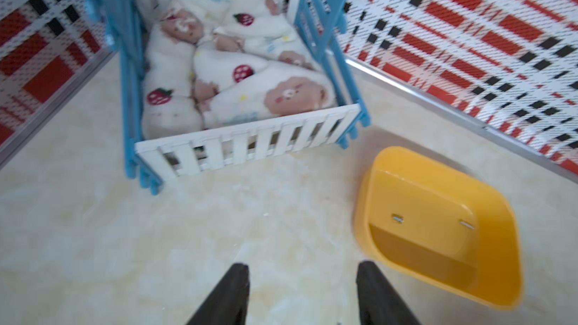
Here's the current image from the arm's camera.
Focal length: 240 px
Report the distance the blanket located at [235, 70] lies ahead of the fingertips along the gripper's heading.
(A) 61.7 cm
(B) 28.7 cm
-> (B)
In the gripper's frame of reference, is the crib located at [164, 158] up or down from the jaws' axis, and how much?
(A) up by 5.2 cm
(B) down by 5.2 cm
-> (B)
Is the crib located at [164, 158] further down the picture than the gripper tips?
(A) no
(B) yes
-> (A)
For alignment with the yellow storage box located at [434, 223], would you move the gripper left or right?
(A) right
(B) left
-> (A)
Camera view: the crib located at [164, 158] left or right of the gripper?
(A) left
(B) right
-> (A)
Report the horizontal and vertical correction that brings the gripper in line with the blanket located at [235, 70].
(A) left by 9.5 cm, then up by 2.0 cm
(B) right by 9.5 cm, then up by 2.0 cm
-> (A)
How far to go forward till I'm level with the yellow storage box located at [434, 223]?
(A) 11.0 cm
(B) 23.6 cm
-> (B)
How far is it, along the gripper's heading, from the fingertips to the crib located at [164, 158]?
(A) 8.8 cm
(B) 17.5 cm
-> (B)
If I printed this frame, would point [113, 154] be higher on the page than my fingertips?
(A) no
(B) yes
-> (B)
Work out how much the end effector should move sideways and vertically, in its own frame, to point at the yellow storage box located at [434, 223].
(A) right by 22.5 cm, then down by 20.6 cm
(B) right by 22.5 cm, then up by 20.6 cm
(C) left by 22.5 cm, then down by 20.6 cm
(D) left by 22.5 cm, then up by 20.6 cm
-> (A)
